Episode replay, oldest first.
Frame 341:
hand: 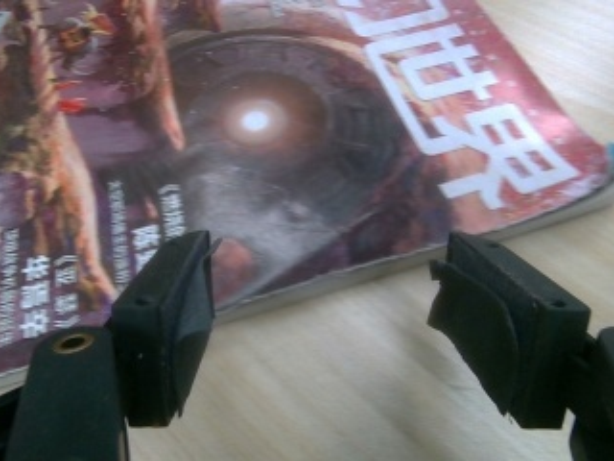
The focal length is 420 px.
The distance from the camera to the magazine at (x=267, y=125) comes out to 14.5 cm.
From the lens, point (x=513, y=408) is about 7.1 cm away.
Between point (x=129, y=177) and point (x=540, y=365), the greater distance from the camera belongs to point (x=129, y=177).
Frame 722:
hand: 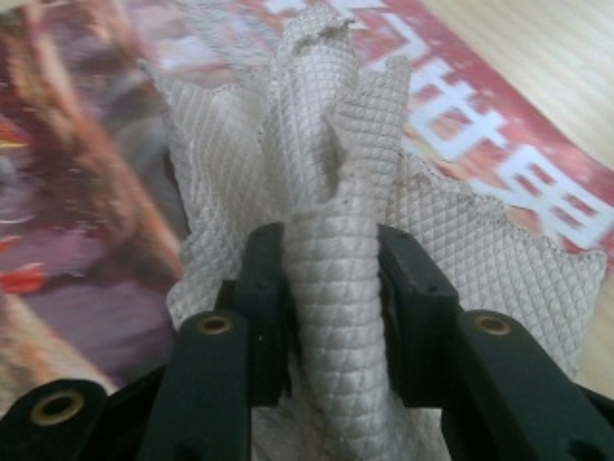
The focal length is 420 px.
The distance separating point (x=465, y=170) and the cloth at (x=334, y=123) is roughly 6.2 cm.
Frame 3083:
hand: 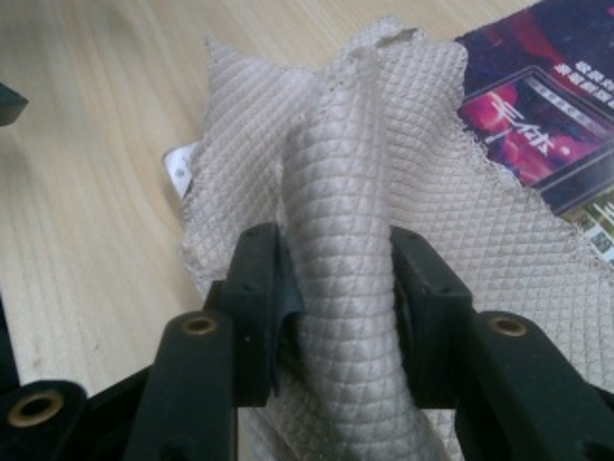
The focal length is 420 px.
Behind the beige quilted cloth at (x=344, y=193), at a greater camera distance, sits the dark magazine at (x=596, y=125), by 6.8 cm.
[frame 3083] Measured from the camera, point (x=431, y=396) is 7.3 cm away.
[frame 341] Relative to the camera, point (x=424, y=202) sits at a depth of 13.0 cm.
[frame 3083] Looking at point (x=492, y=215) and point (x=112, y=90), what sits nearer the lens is point (x=492, y=215).
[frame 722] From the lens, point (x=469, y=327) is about 6.7 cm away.
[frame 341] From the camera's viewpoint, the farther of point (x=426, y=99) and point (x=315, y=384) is point (x=426, y=99).
